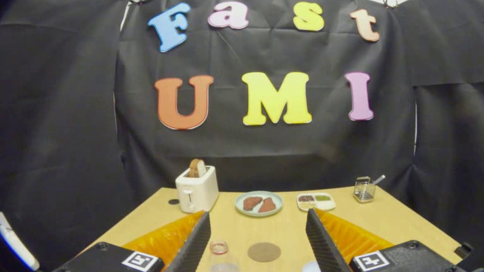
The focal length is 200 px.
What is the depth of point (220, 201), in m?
0.841
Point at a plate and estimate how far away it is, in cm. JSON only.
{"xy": [259, 203], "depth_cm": 78.2}
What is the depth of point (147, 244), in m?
0.085
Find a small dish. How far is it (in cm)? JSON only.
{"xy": [315, 202], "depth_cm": 76.0}
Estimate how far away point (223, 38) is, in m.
0.940
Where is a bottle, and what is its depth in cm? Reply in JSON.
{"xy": [226, 271], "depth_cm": 26.4}
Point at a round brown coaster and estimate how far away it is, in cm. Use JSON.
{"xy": [263, 252], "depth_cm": 47.7}
